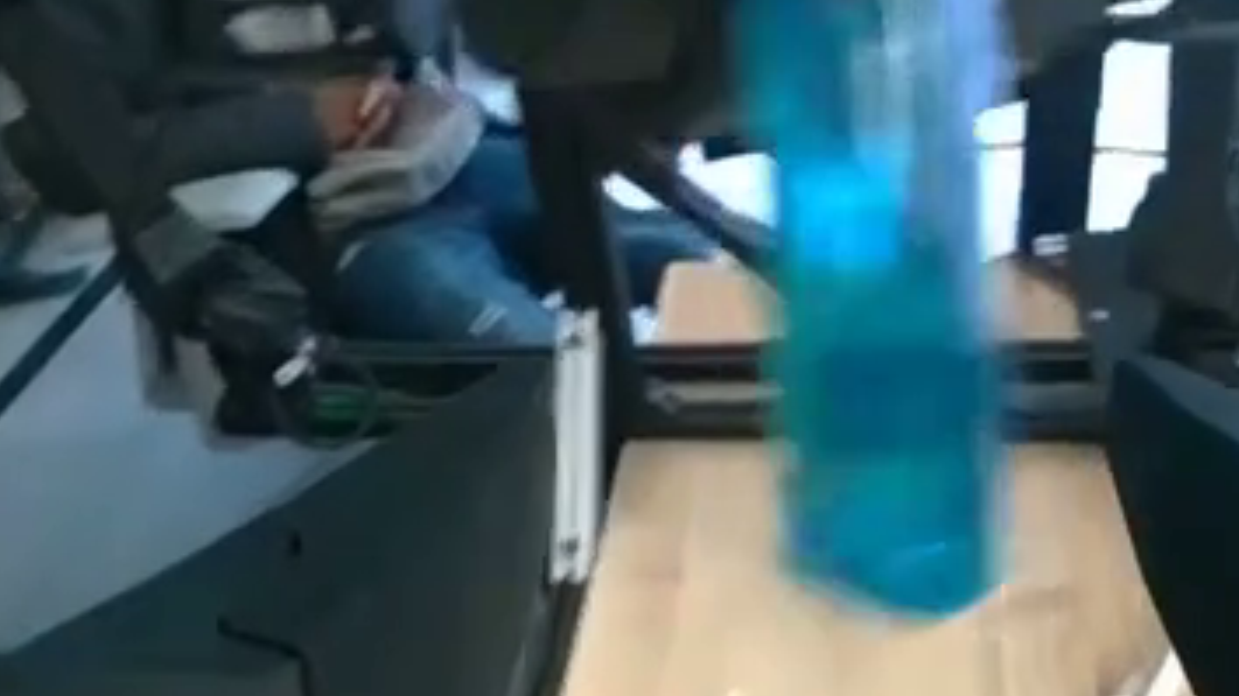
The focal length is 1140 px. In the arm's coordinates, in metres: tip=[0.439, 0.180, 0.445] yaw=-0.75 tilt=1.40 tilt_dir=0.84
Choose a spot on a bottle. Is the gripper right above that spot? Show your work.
Bottle: at (869, 208)
Going straight down, the gripper lands at: (854, 396)
Gap right in the image ≈ 0.004 m
Gap up in the image ≈ 0.002 m
Image right, in the arm's axes = (cos(yaw), sin(yaw)) = (cos(-0.75), sin(-0.75)) = (0.732, -0.682)
Image up, in the arm's axes = (-sin(yaw), cos(yaw)) = (0.682, 0.732)
Move = gap right × image right + gap up × image up = 0.004 × (0.732, -0.682) + 0.002 × (0.682, 0.732) = (0.004, -0.001) m
New position = tip + move = (0.439, 0.180) + (0.004, -0.001) = (0.443, 0.179) m
Length of the move = √(0.004² + (-0.001)²) = 0.004 m
Lined up (within 0.02 m)? 0.004 < 0.02, so yes
